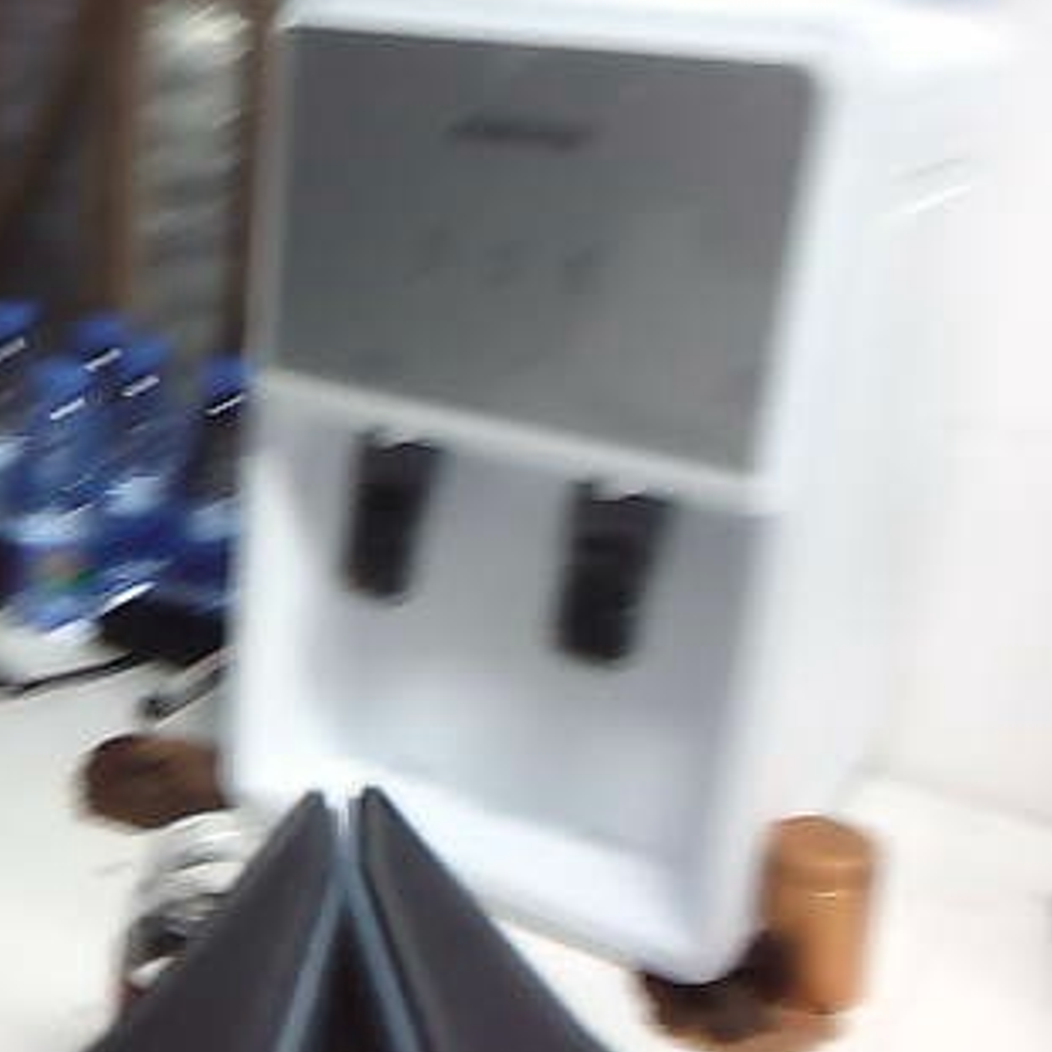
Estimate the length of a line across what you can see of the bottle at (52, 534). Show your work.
Actual size ≈ 16.9 cm
Endpoints: (51, 630), (56, 360)
Size in the image = √((56 - 51)² + (630 - 360)²) = 270 px
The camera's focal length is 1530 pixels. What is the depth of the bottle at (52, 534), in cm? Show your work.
Depth = focal length × actual size / size in the image = 1530 × 16.9 / 270 = 95.8 cm
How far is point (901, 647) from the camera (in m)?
0.839
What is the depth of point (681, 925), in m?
0.663
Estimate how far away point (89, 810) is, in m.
0.767
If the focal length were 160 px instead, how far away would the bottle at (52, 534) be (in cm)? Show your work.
Depth = focal length × actual size / size in the image = 160 × 16.9 / 270 = 10.0 cm
